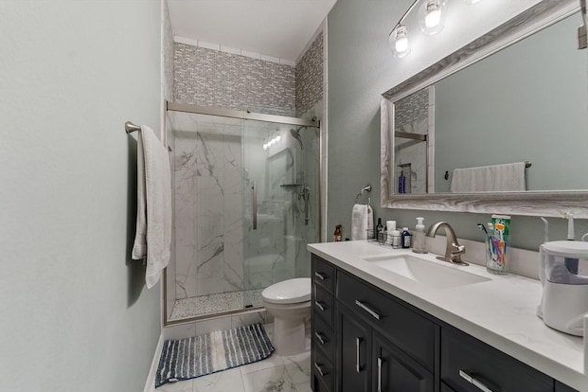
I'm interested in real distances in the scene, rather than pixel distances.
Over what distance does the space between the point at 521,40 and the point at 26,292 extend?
1.58 meters

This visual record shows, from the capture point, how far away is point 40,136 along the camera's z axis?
0.49m

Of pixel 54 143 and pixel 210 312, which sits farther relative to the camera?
pixel 210 312

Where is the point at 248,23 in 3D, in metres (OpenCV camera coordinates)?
(-0.43, -1.62, 2.27)

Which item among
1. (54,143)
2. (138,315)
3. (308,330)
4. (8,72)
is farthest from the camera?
(308,330)

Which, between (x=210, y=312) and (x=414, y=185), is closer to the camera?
(x=414, y=185)

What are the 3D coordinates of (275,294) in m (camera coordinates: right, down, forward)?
(-0.14, 0.72, 1.74)

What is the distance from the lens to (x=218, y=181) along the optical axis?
2716mm

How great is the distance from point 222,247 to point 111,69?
2139 millimetres

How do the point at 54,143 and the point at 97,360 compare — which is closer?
the point at 54,143

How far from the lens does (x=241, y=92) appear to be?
8.91 ft

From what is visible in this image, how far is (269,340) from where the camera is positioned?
1.94m

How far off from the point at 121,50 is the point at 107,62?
0.68 ft

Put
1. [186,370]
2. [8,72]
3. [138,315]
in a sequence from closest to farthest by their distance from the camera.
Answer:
[8,72], [138,315], [186,370]

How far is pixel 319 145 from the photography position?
2372 millimetres

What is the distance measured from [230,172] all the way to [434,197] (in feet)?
6.95

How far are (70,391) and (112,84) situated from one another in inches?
36.4

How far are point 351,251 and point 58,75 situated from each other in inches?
48.6

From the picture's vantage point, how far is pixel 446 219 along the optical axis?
1168 mm

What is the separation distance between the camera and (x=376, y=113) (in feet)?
5.31

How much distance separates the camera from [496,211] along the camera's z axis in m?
0.94

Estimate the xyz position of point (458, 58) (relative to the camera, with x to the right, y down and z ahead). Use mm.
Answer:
(739, -618, 1092)

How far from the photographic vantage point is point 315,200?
2.38 meters
